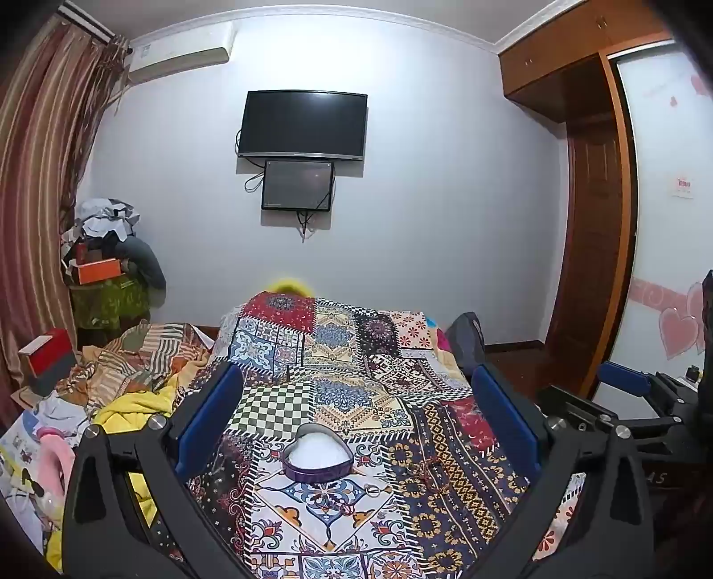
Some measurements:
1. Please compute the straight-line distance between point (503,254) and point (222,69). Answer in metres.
2.39 m
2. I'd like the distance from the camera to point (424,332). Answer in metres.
0.97 m
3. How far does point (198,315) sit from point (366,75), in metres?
1.93 m
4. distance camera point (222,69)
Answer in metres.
1.22 m
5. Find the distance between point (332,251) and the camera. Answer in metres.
1.64 m
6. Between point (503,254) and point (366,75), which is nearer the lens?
Point (366,75)
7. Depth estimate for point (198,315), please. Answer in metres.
1.60 m
